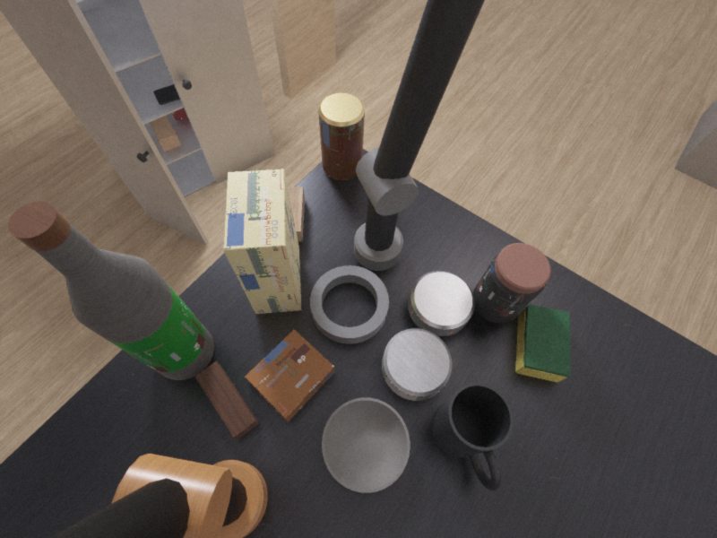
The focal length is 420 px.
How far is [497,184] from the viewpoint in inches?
67.75

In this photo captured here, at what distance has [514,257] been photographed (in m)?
0.500

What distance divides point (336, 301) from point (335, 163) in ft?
0.714

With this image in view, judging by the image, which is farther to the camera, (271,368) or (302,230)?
(302,230)

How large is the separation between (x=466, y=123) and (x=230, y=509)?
183.0 cm

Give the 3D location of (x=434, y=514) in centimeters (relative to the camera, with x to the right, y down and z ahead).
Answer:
(8.5, 27.4, 47.0)

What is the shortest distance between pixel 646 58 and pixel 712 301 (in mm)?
1347

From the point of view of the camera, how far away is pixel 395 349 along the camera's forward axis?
0.522 m

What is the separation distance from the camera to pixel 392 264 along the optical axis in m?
0.602

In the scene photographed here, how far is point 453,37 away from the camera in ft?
1.066

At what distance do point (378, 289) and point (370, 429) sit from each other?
17.9 centimetres

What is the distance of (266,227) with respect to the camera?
43.6 centimetres

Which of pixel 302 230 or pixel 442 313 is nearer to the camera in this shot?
pixel 442 313

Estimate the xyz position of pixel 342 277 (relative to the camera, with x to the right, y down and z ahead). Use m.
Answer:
(-0.022, 0.012, 0.584)

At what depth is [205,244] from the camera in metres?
1.546

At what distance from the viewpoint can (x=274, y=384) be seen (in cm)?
50.5

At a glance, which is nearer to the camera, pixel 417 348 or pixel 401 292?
pixel 417 348
